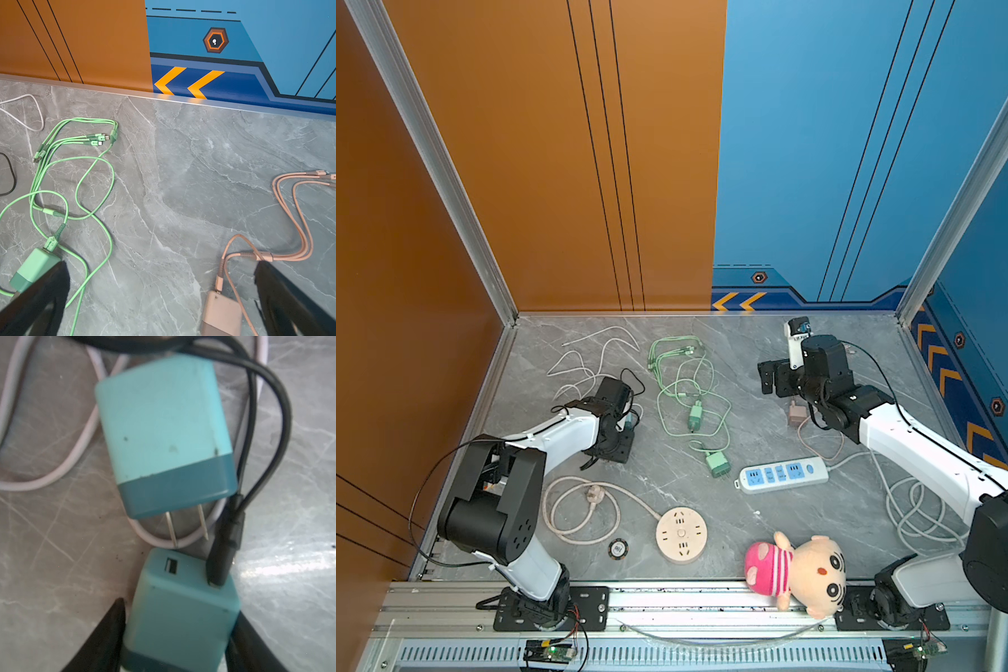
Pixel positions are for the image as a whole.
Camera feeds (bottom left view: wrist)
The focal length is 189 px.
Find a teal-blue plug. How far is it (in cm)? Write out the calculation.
Position in the image: (182, 624)
Endpoints: (132, 605), (230, 634)
Size in the image = sqrt((230 - 132)^2 + (634 - 605)^2) = 102 px
Physical size: about 3.9 cm
Distance = focal length * physical size / size in the image = 189 * 3.9 / 102 = 7.2 cm
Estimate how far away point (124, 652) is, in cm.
7.4
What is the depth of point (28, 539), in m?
0.100
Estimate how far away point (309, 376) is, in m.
0.076
